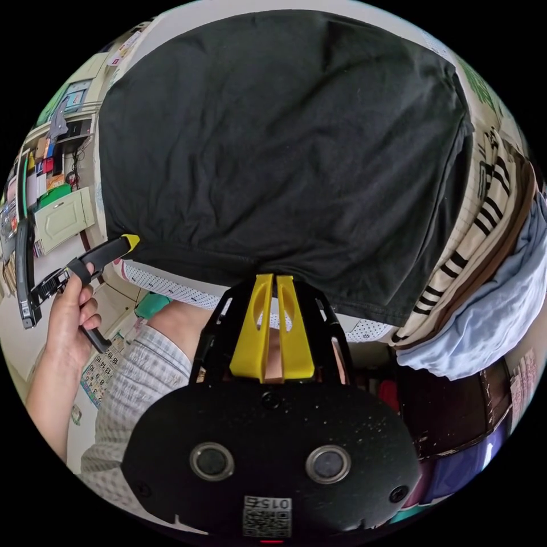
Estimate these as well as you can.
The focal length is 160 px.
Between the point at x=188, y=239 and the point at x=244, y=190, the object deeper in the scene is the point at x=188, y=239.
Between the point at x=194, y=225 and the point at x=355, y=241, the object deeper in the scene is the point at x=194, y=225.
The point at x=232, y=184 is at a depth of 15.1 centimetres.
